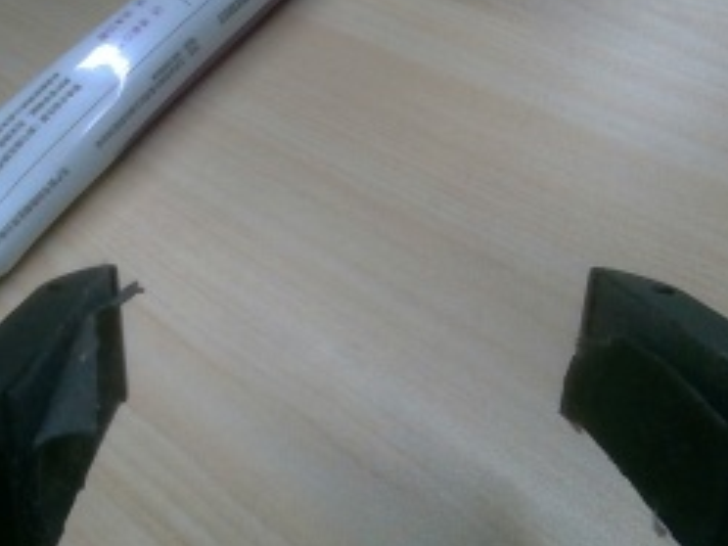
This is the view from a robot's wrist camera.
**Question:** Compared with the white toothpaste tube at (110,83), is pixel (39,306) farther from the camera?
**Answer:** No.

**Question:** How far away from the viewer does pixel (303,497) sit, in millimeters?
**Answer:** Its depth is about 134 mm.

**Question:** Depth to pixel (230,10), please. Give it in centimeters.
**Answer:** 19.5 cm, roughly.

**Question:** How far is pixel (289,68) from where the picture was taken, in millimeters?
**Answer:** Around 207 mm.

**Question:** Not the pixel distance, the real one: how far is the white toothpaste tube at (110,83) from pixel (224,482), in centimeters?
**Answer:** Approximately 11.3 cm.

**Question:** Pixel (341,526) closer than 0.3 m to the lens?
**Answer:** Yes.

